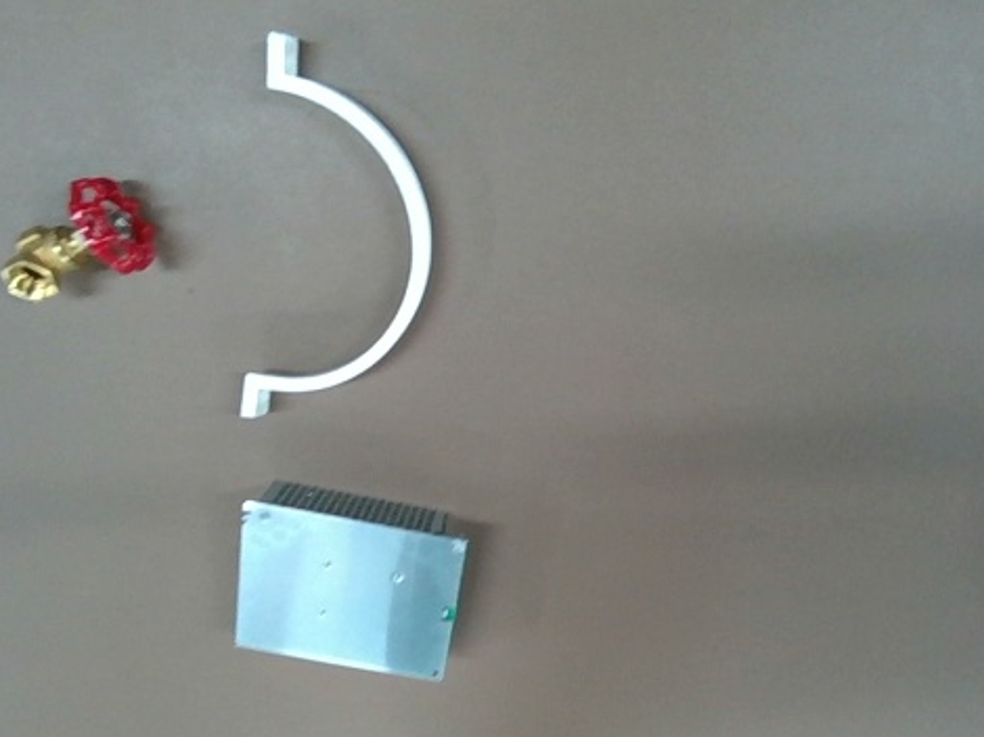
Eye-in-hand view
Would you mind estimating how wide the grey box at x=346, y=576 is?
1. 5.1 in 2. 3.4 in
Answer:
1
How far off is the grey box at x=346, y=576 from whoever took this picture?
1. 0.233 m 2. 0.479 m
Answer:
2
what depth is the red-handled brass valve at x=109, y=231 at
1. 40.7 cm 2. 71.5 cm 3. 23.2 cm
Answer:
1
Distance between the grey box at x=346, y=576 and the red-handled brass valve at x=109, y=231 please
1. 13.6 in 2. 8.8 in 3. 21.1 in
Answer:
2
